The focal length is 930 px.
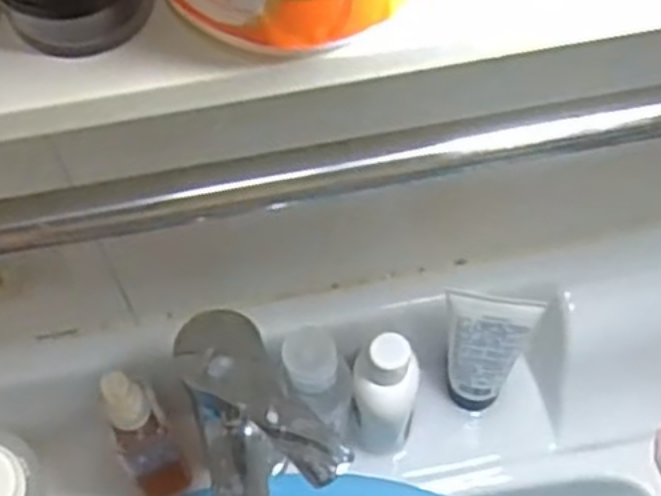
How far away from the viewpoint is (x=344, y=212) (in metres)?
0.547

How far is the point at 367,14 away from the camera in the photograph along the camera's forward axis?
0.226 metres

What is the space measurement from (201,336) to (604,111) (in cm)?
22.3

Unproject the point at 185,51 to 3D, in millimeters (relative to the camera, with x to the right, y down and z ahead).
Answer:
(-37, -50, 246)

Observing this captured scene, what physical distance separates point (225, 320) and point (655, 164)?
0.913 ft

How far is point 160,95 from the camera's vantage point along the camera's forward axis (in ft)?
0.796

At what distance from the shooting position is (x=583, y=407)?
0.583 m

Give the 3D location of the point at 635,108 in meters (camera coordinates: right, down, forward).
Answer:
(0.103, -0.046, 0.319)

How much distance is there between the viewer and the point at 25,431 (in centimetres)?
57.4

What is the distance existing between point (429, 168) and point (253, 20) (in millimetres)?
110

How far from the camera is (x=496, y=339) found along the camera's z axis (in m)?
0.514

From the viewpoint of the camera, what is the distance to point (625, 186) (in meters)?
0.558

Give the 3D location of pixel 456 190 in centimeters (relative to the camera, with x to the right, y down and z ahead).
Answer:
(7.4, -3.3, 54.9)

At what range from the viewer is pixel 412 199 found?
550mm

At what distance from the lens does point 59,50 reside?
0.245 m
